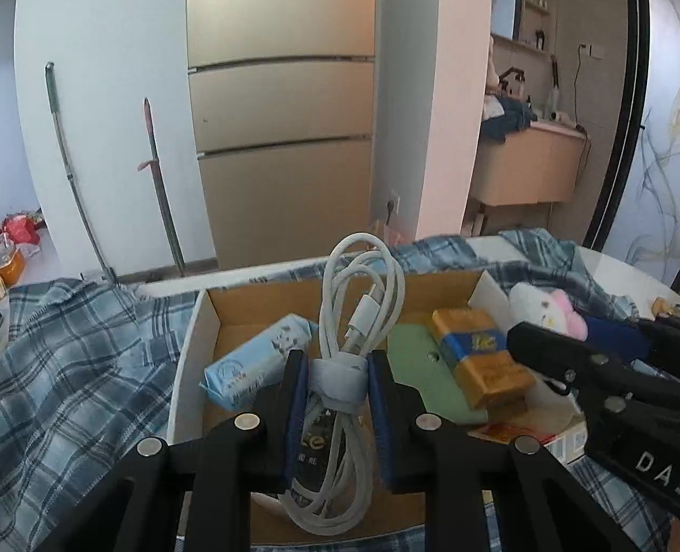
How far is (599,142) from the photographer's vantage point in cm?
129.8

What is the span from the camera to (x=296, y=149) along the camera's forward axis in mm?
882

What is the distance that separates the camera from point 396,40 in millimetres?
1073

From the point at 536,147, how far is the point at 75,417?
1627 mm

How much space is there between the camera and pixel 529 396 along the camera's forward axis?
203mm

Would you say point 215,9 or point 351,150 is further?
point 351,150

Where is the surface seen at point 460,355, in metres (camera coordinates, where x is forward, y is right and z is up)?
(0.214, 0.084, -0.056)

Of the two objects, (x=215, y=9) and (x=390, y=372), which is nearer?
(x=390, y=372)

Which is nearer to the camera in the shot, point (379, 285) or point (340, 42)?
point (379, 285)

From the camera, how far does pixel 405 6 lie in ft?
3.08

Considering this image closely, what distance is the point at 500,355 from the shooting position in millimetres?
216

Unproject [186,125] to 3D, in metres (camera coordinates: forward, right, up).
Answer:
(1.155, -0.640, 0.630)

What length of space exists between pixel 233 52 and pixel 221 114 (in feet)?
0.58

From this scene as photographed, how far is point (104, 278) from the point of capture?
138.8 centimetres

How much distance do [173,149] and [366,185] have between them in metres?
0.85

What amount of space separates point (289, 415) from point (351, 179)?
97.0 centimetres

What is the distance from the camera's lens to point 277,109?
80.4 cm
